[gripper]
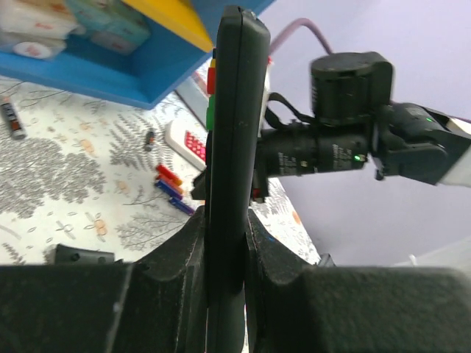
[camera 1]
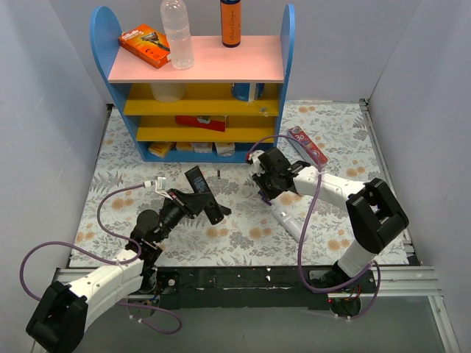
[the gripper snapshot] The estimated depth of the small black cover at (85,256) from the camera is 23.6 cm.
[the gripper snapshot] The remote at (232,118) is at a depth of 7.7 cm.
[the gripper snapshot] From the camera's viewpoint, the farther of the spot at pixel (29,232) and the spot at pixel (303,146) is the spot at pixel (303,146).
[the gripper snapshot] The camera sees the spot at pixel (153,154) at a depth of 40.4 cm.
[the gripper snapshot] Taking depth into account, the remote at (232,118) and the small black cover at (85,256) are 21.5 cm apart.
